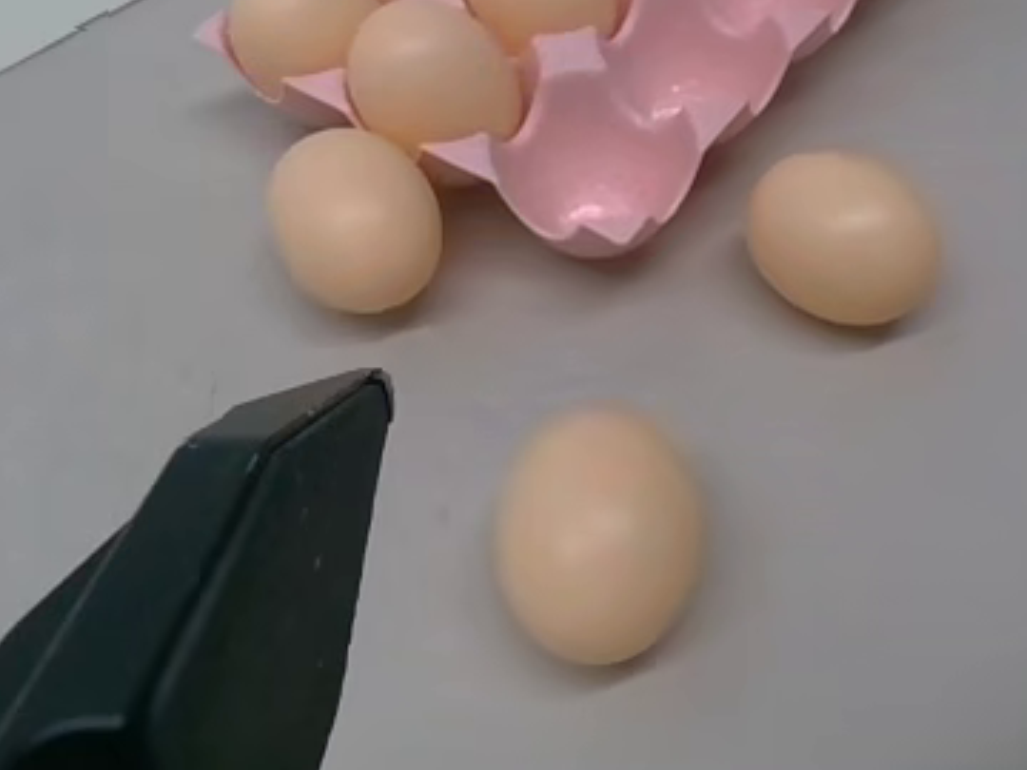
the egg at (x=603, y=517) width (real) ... 38 mm
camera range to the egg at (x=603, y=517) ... 196 mm
